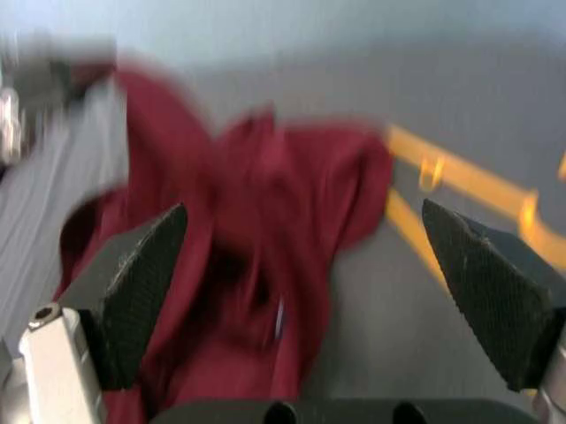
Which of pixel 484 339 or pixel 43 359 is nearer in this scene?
pixel 43 359

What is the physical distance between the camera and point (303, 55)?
1.754ft

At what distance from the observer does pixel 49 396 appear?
5.7 centimetres

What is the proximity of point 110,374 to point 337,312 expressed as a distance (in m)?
0.256

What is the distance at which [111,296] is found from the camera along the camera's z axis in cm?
7.4

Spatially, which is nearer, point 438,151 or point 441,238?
point 441,238

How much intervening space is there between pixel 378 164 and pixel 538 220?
0.564 ft

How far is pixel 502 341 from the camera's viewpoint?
0.265ft

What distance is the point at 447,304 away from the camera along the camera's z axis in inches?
11.28

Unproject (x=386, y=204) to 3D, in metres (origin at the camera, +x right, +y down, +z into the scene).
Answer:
(0.129, -0.008, 0.349)

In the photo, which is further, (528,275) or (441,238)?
(441,238)

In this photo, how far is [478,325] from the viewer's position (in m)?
0.090

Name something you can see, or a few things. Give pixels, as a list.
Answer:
- yellow hanger (460, 180)
- garment (264, 221)

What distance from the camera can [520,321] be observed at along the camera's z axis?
2.95 inches

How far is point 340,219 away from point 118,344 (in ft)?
0.935

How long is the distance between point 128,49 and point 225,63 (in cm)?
22.3

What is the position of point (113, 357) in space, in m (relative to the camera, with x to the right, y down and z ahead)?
(-0.044, 0.028, 0.074)

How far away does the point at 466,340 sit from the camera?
0.268m
